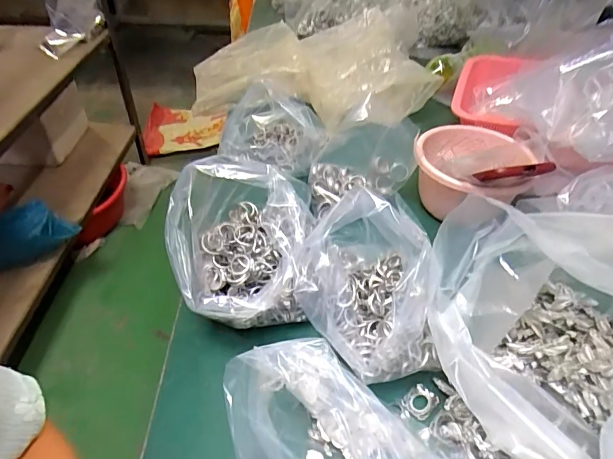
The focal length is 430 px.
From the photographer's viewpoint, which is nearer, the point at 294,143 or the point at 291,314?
the point at 291,314

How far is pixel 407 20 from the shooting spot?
851 millimetres

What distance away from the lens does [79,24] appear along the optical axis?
3.852ft

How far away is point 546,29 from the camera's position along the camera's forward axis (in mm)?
823

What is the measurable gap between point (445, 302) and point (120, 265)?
128.8 centimetres

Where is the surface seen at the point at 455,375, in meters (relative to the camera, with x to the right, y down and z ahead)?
(0.112, 0.110, 0.337)

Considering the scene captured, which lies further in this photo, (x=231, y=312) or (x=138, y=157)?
(x=138, y=157)

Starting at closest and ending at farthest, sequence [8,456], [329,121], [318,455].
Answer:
[8,456], [318,455], [329,121]

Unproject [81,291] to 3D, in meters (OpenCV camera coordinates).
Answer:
(-0.735, 0.203, 1.371)

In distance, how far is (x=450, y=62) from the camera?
2.768 ft

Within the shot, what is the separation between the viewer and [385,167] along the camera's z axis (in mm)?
596

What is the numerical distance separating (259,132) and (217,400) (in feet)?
1.39

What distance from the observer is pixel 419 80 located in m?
0.75

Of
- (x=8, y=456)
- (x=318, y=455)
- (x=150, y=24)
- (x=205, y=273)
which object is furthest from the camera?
(x=150, y=24)

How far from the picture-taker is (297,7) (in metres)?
0.98

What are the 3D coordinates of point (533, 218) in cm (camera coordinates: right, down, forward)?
(18.1, -0.9, 36.1)

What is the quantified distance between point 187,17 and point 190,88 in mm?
599

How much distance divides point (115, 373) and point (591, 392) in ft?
4.10

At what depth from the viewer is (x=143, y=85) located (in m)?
1.96

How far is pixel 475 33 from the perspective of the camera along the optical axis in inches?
36.41

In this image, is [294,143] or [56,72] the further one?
[56,72]

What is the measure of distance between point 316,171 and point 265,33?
46.9 cm

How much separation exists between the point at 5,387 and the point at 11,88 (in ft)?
3.36
